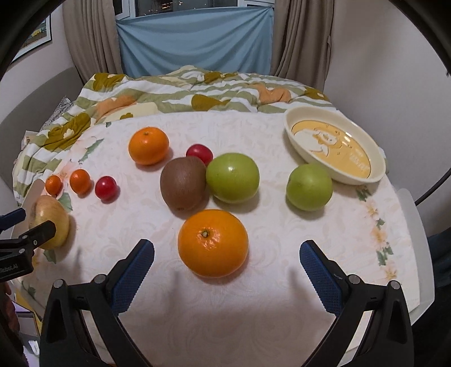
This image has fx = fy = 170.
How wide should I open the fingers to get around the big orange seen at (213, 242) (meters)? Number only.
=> 0.056
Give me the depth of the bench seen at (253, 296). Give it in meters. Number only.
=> 0.134
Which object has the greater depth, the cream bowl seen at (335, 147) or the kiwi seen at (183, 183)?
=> cream bowl
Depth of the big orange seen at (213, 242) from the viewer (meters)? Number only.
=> 0.120
